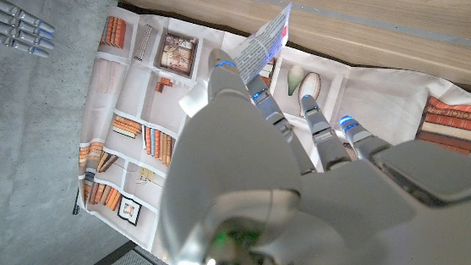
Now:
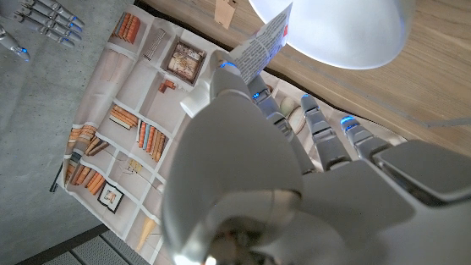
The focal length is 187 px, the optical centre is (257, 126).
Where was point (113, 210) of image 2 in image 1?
[134, 222]
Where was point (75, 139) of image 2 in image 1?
[85, 158]
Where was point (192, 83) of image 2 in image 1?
[189, 75]
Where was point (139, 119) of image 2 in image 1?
[143, 125]
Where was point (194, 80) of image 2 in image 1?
[191, 71]
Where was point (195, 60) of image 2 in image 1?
[188, 49]
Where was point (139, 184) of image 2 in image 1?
[155, 193]
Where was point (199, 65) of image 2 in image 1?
[193, 53]
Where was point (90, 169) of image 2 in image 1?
[104, 186]
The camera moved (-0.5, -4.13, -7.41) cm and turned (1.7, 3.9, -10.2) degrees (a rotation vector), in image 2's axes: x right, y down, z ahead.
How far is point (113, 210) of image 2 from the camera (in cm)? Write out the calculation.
In image 1: (134, 222)
Lens distortion: small, but non-square pixels can throw off triangulation
Depth ≈ 80.9 cm
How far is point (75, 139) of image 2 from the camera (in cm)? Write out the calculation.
In image 1: (85, 158)
Lens distortion: small
Without the rotation = (85, 158) rotated by (-1.7, -3.9, 10.2) degrees = (56, 132)
Disparity in x = 56 - 75 = -19 px
Pixels from centre = 56 - 257 = -201 px
Depth = (focal length · move right - pixels from centre · move ahead) / disparity = (187 · (-0.5) - (-201) · (-7.41)) / (-19) = (-93.5 - 1489.41) / (-19) = -1582.91 / (-19) = 83.3 cm
